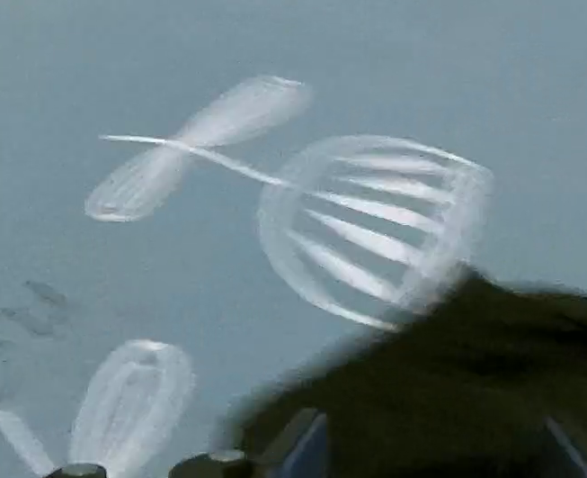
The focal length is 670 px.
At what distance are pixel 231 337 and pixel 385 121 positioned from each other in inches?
5.43

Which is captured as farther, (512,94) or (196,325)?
(512,94)

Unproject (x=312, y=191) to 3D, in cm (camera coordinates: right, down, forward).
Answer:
(0.8, -2.0, 28.4)

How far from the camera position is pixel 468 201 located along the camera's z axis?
10.80 inches

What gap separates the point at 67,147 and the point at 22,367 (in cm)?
12.8

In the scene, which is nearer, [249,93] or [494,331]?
[494,331]

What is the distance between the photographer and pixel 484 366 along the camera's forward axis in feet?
0.61

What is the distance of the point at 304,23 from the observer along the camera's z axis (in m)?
0.39

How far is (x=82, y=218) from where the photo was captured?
281mm

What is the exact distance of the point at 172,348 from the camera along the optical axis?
0.23m

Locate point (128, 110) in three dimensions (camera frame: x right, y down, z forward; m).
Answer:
(-0.088, -0.066, 0.335)

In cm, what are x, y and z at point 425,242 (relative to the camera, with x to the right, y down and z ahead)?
(5.2, 0.1, 25.9)

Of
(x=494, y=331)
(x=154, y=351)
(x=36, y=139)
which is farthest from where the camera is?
(x=36, y=139)

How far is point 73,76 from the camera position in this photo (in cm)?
36.5

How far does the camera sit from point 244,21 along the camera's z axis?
15.58 inches

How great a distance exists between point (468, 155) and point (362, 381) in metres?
0.14

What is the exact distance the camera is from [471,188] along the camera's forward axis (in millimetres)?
279

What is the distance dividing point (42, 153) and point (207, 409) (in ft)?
0.56

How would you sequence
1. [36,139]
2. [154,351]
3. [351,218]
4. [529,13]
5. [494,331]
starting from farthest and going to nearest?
[529,13], [36,139], [351,218], [154,351], [494,331]

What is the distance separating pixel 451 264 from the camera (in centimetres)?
25.1

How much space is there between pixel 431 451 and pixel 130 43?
0.31 metres

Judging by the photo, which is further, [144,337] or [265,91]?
[265,91]

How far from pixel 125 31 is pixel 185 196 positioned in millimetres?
169
